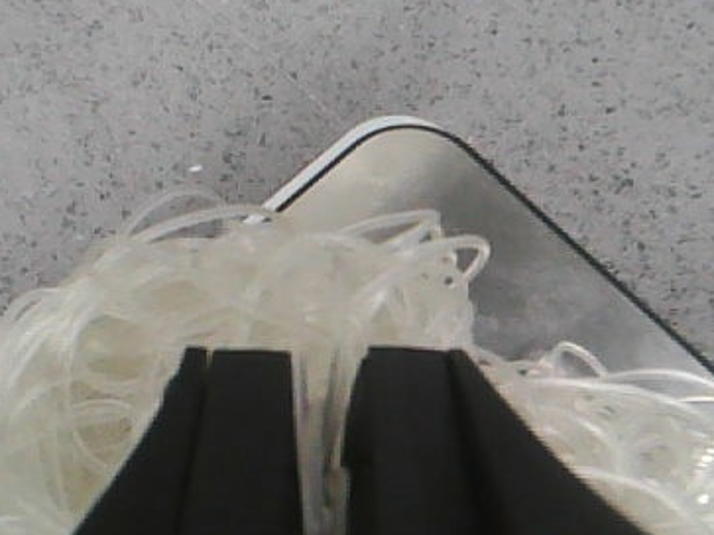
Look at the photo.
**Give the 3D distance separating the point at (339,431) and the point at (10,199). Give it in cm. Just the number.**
17.6

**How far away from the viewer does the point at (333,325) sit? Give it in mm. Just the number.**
144

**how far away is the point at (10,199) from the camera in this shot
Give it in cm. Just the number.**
26.8

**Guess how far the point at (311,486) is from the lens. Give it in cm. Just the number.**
11.5

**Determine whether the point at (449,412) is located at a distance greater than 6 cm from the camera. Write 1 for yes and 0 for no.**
1

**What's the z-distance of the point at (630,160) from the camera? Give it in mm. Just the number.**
284

